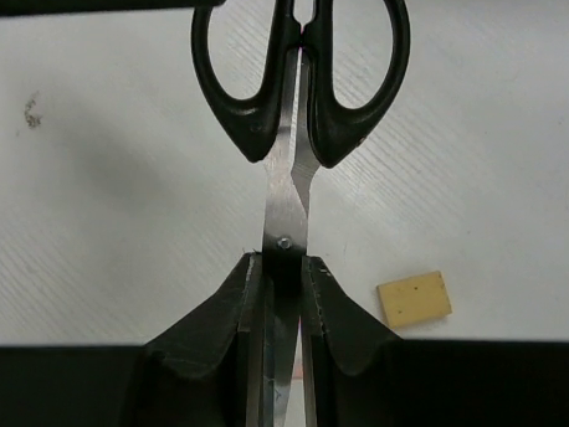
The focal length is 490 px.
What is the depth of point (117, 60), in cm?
29.1
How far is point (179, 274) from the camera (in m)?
0.263
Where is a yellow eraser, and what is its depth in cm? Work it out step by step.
Position in the image: (414, 299)
Edges: (383, 307), (446, 292)
Apparent size = sqrt((446 - 383)**2 + (307 - 292)**2) = 65 px
Actual size ~ 3.2 cm
Depth = focal length * actual size / apparent size = 490 * 3.2 / 65 = 24.1 cm
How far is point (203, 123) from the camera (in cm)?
27.9
